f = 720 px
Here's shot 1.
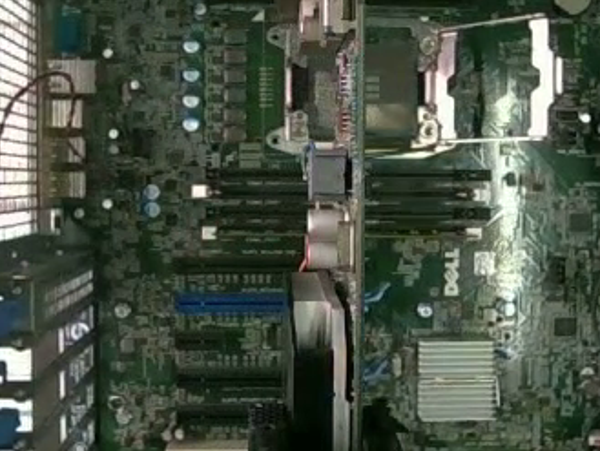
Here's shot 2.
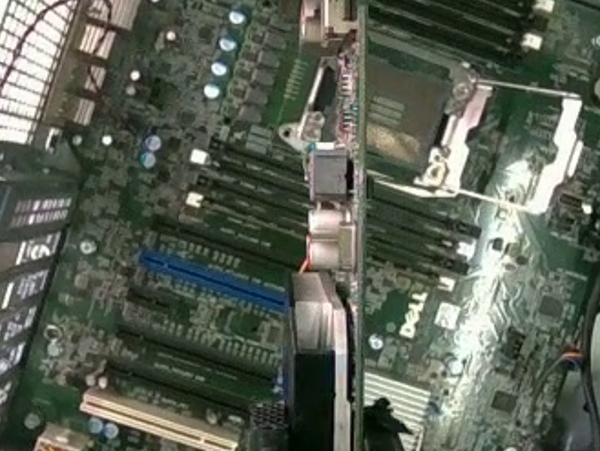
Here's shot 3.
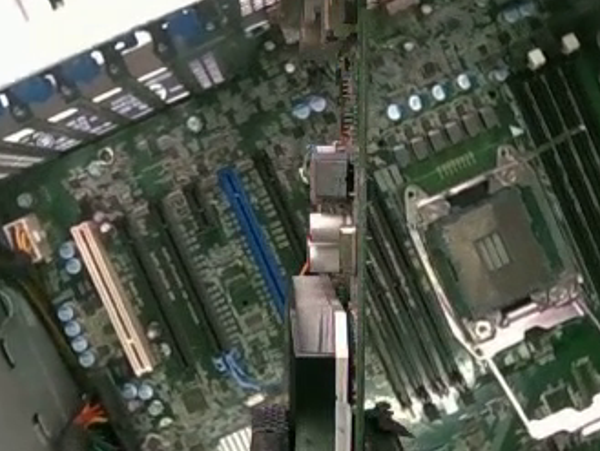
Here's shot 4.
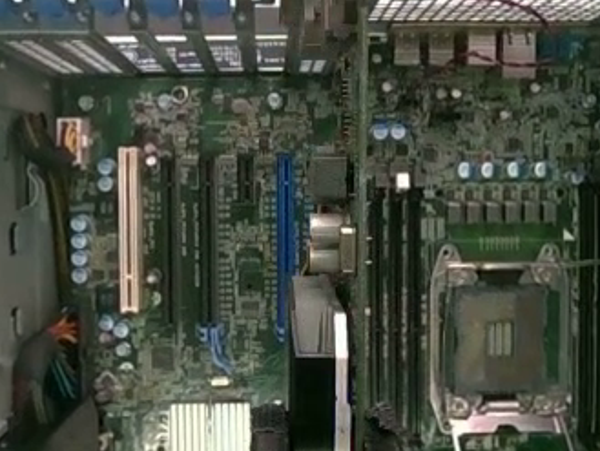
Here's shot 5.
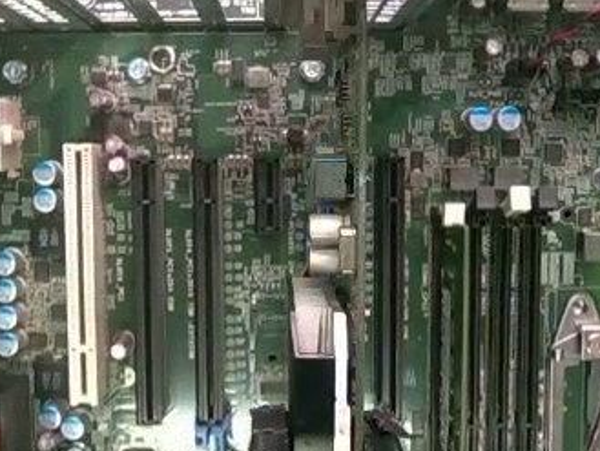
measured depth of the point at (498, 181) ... 24.3 centimeters
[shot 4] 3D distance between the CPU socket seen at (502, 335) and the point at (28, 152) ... 25.9 centimeters
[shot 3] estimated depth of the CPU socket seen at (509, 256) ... 39.4 centimeters
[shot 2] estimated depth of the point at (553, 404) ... 40.1 centimeters
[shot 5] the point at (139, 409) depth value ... 24.5 centimeters
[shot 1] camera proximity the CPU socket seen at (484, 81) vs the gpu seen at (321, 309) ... The gpu
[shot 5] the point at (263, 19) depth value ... 22.7 centimeters
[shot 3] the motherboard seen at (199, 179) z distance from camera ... 38.7 centimeters
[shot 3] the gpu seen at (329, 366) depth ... 13.6 centimeters
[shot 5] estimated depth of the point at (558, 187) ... 24.8 centimeters
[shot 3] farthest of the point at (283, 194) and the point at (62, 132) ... The point at (283, 194)
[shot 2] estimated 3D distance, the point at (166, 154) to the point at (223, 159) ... 3.1 centimeters
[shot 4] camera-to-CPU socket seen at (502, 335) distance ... 39.1 centimeters
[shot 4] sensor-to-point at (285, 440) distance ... 13.6 centimeters
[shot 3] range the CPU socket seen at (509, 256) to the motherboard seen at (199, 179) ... 17.4 centimeters
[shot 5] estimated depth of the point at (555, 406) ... 25.3 centimeters
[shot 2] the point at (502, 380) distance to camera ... 39.9 centimeters
